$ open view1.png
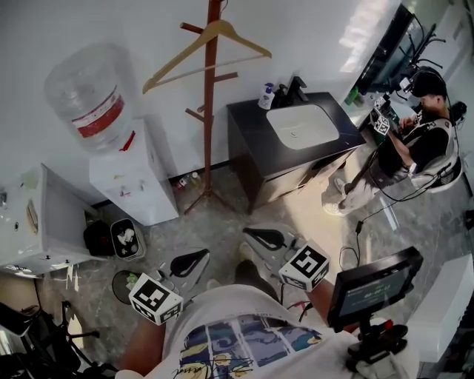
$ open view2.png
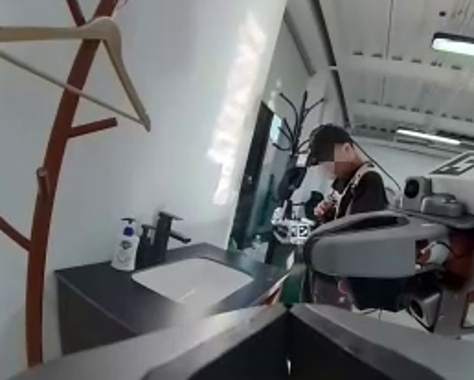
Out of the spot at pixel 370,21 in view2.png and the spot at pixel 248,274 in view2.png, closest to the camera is the spot at pixel 248,274 in view2.png.
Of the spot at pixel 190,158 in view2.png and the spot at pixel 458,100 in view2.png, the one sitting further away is the spot at pixel 458,100 in view2.png.
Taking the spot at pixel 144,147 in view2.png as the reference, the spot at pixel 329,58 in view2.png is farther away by 1.86 metres.
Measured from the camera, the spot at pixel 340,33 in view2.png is 2.40 metres away.
